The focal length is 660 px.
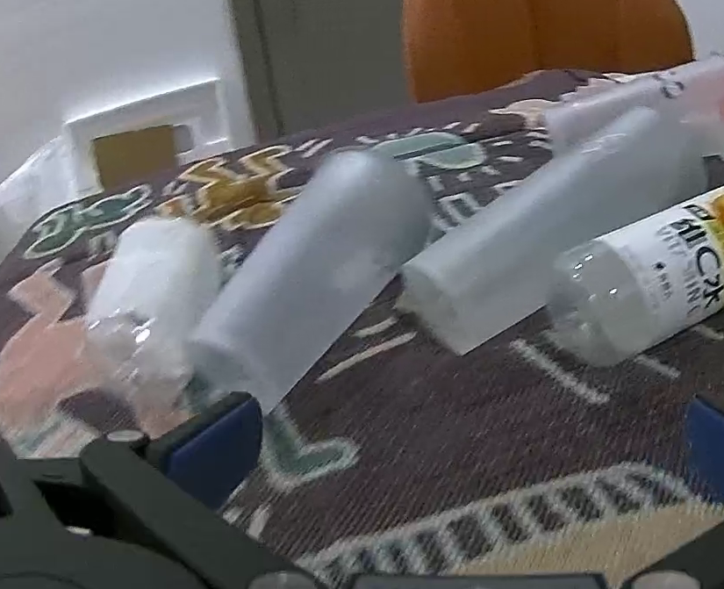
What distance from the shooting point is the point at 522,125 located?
55.3 centimetres

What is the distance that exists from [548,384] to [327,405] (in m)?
0.110

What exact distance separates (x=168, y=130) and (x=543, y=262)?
1558 mm

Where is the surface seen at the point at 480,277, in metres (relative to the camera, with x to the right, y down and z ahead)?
(0.059, -0.008, 0.323)

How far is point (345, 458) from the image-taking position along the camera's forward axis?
0.964 feet

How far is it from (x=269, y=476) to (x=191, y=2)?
1.610m

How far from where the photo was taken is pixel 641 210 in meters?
0.354

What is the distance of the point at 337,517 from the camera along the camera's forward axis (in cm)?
26.7

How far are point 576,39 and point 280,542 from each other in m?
0.882

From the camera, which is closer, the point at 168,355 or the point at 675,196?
the point at 168,355

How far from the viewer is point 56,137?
5.419 feet

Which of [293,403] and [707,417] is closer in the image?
[707,417]

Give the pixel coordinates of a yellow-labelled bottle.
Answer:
[674,284]

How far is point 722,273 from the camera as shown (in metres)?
0.283

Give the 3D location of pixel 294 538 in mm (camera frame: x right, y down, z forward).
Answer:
(-31, 102, 261)

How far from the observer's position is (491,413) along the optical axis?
0.985ft

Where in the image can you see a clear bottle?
(152,297)

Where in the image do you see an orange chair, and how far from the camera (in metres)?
(542, 16), 0.892 metres

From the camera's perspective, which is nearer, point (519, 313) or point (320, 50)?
point (519, 313)

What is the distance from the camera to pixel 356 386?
1.095 ft
